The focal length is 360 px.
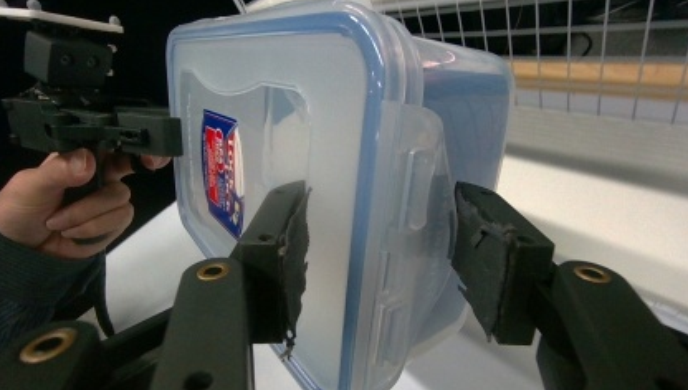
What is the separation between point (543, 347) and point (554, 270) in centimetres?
1.5

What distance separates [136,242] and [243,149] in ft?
1.42

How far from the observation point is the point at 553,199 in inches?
10.91

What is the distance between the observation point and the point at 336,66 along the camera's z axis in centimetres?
8.7

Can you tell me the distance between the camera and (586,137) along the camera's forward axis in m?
0.30

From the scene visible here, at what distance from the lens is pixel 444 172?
96 mm

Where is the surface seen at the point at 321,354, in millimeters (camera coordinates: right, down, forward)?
(-6, 45, 102)

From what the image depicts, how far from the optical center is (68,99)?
0.23 m

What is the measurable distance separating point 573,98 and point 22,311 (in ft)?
1.69

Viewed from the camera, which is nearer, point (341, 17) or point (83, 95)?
point (341, 17)

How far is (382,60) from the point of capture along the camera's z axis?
7.6cm

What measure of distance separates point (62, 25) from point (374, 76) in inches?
10.13

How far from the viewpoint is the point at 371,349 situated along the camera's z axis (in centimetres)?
9.2

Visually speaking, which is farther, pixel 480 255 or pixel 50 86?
pixel 50 86

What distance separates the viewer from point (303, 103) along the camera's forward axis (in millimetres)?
101

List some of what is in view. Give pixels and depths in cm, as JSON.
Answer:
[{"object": "container", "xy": [324, 121], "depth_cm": 9.3}]

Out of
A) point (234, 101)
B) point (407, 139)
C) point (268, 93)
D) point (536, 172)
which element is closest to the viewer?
point (407, 139)

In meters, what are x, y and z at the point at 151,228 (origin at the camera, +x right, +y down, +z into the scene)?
(-0.281, 0.049, 0.521)
